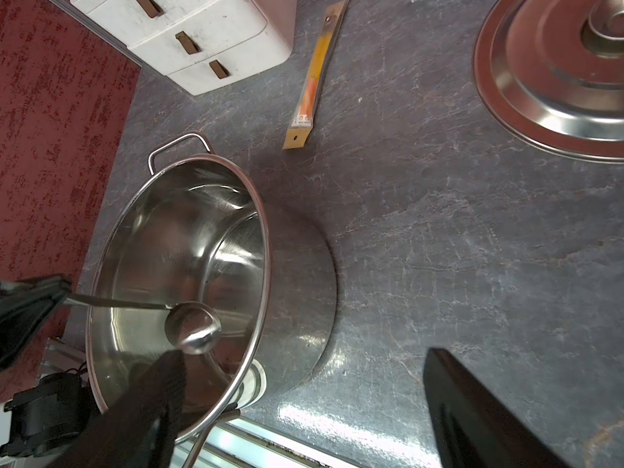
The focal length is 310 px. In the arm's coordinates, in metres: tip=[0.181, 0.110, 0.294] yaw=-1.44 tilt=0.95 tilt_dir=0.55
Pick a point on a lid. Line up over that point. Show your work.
Lid: at (608, 57)
Going straight down, the gripper lands at: (436, 339)
Error right in the picture: about 0.199 m
Error up in the picture: about 0.248 m
Picture right, in the arm's axes = (cos(yaw), sin(yaw)) = (cos(-1.44), sin(-1.44)) = (0.130, -0.991)
Picture up, in the arm's axes = (-sin(yaw), cos(yaw)) = (0.991, 0.130)
Move = error right * picture right + error up * picture up = 0.199 * (0.130, -0.991) + 0.248 * (0.991, 0.130) = (0.272, -0.165) m
New position = tip + move = (0.181, 0.110) + (0.272, -0.165) = (0.453, -0.055) m
Distance to move = sqrt(0.272^2 + (-0.165)^2) = 0.318 m
Lined up before the move (within 0.02 m)? 0.318 >= 0.02, so no
